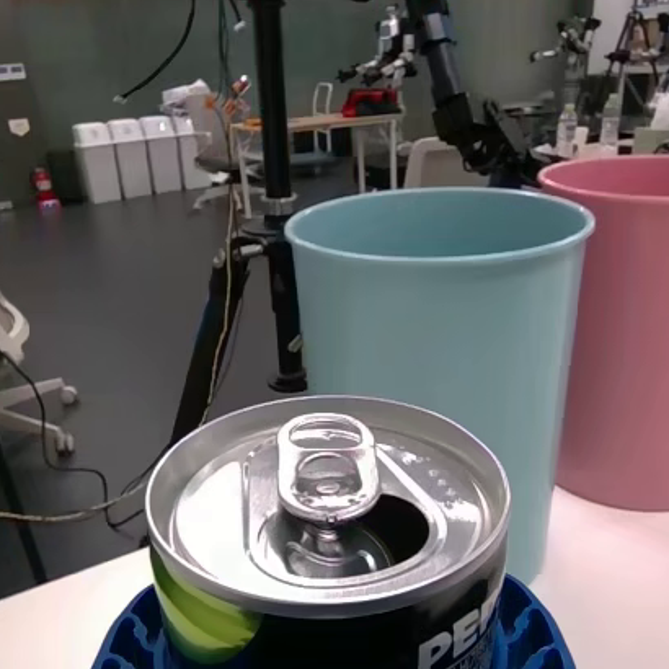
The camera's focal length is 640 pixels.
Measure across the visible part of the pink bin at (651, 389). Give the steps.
Physical span ~ 26.6 cm
Edges: (637, 157), (637, 509)
Span in pixels = 509 - 157 = 352 px
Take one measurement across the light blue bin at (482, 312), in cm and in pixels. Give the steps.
Physical span ~ 14.1 cm
Edges: (305, 353), (563, 392)
Span in pixels = sqrt((563 - 305)**2 + (392 - 353)**2) = 261 px
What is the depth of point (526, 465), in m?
0.342
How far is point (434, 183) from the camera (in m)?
1.845
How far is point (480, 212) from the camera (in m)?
0.412
